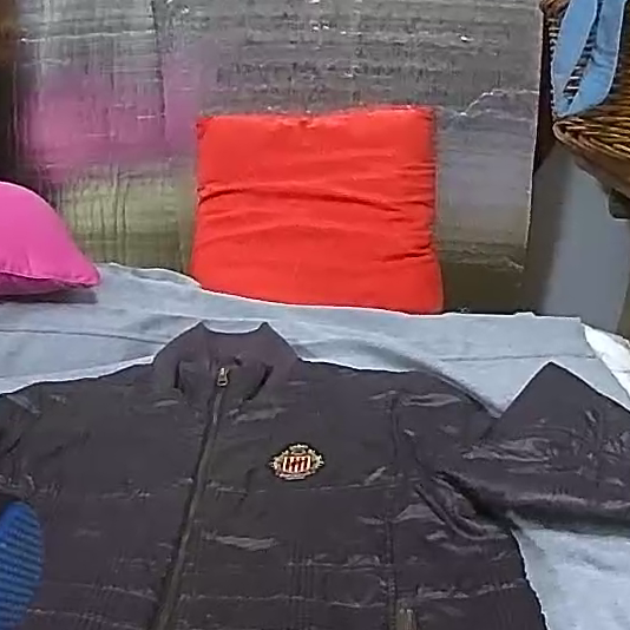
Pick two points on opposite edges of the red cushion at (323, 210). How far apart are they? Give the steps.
True size: about 38.9 cm
Endpoints: (196, 210), (434, 210)
Size in the image = 434 - 196 = 238 px
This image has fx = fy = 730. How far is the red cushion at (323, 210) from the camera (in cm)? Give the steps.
Distance = focal length * true size / size in the image = 730 * 38.9 / 238 = 119.3 cm
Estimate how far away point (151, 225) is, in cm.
132.1
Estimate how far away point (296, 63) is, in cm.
120.7
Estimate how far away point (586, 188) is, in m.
1.285
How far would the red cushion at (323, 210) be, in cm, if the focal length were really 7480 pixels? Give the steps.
Distance = focal length * true size / size in the image = 7480 * 38.9 / 238 = 1222.6 cm
